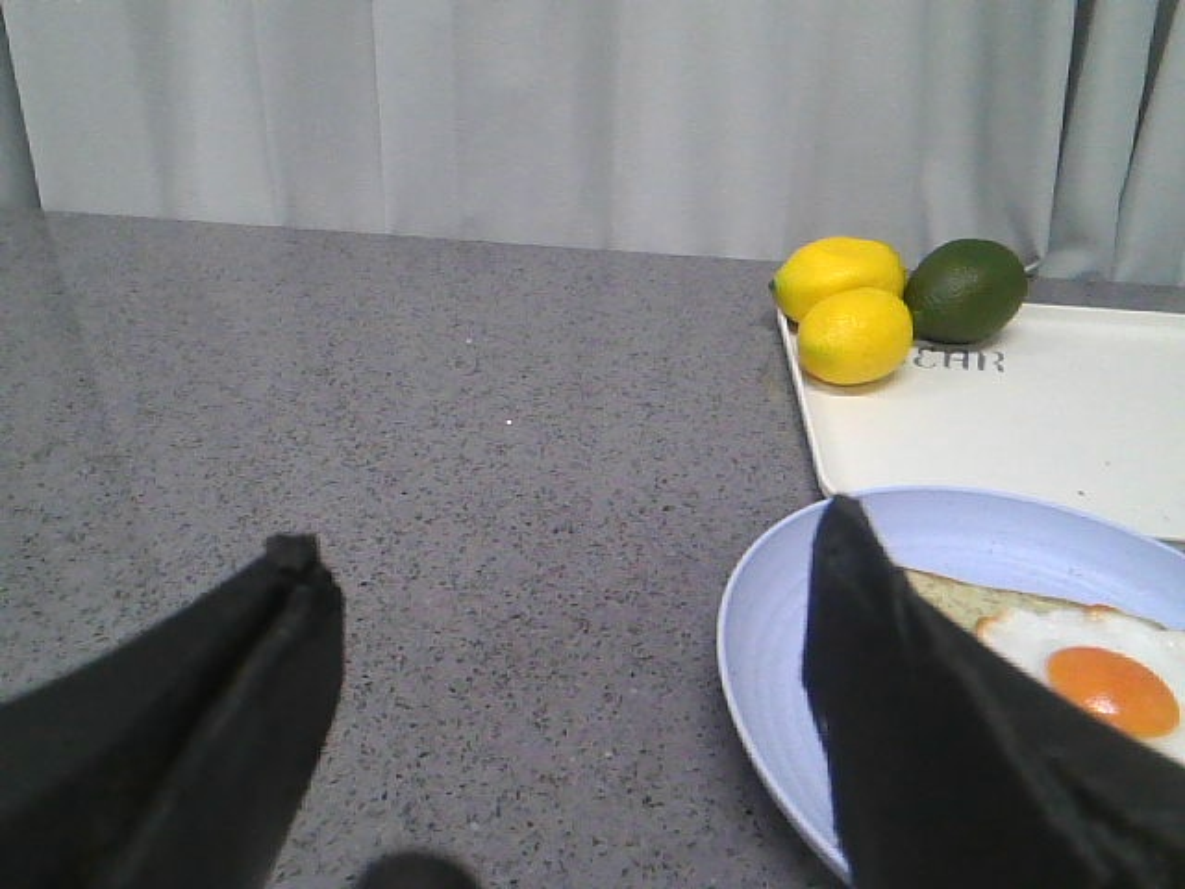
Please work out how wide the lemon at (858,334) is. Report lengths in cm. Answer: Just about 6.4 centimeters.
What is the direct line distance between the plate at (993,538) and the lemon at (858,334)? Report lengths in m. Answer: approx 0.156 meters
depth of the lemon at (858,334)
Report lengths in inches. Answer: Roughly 20.5 inches from the viewpoint.
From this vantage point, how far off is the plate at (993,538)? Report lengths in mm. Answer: Roughly 402 millimeters from the viewpoint.
